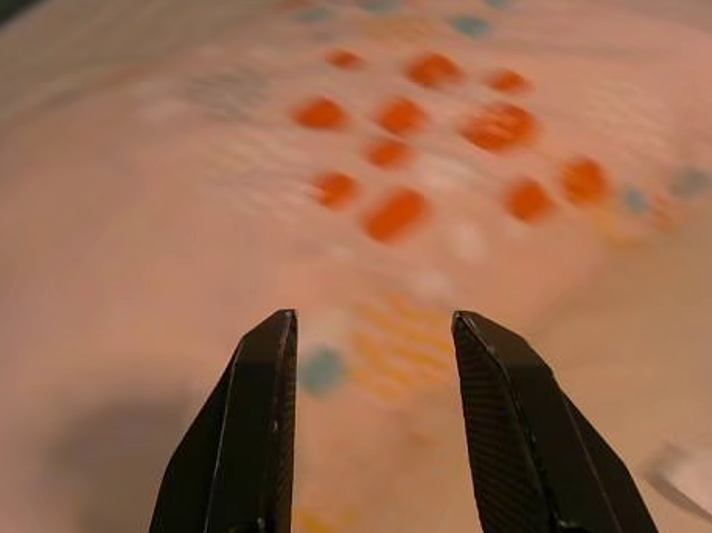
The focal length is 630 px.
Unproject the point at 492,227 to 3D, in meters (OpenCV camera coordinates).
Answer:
(0.073, -0.021, 0.341)

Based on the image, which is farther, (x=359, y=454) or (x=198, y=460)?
(x=359, y=454)

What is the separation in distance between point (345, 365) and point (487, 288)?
0.088 m

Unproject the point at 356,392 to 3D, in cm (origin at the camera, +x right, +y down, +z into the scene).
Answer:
(0.0, 6.1, 30.7)

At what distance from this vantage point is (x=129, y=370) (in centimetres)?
27.6

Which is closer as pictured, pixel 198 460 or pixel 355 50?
pixel 198 460

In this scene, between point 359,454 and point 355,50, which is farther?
point 355,50

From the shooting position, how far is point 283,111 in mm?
360

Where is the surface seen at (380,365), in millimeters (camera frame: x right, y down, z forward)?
(12, 49, 314)

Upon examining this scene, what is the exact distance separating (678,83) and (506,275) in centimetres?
19.4

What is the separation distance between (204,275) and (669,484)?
29.7cm

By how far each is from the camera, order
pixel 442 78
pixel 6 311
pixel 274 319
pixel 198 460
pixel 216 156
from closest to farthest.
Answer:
pixel 198 460
pixel 274 319
pixel 6 311
pixel 216 156
pixel 442 78

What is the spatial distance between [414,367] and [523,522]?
0.794 ft

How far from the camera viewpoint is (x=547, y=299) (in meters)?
0.354

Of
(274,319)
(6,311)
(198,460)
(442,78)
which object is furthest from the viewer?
(442,78)

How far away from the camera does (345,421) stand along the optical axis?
302 mm

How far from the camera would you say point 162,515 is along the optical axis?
0.228ft

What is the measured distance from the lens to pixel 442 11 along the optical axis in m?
0.442

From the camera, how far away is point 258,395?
0.084m

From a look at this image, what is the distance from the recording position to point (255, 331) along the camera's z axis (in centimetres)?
10.2

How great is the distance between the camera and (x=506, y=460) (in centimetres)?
8.5

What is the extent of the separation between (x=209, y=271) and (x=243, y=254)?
0.019m

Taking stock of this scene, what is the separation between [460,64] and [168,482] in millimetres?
366
